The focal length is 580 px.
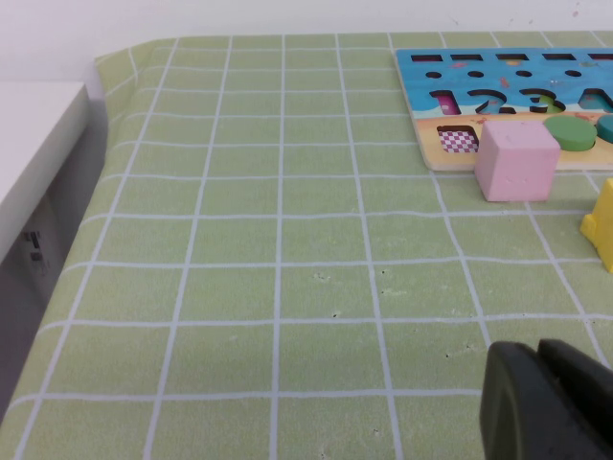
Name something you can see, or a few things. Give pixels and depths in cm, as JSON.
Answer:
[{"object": "pink cube", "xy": [515, 159], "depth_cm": 33.1}]

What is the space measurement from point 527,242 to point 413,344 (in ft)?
0.34

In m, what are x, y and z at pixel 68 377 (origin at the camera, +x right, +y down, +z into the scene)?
(-0.102, 0.060, 0.249)

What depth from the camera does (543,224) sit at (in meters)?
0.33

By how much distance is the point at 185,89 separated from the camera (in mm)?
461

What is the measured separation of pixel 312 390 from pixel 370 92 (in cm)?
28.2

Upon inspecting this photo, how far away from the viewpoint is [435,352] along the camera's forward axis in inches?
10.35

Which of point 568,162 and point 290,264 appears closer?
point 290,264

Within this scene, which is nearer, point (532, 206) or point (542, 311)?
point (542, 311)

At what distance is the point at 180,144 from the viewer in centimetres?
39.8

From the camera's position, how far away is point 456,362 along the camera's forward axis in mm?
259

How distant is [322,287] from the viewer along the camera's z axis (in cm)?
29.3

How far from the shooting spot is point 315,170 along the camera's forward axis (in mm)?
376

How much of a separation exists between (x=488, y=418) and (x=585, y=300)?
0.667 feet

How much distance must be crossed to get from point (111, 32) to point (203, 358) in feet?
1.31

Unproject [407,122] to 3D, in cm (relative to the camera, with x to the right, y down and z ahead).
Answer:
(7.2, -8.2, 42.4)

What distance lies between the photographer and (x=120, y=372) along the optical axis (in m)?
0.25

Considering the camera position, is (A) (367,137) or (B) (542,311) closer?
(B) (542,311)
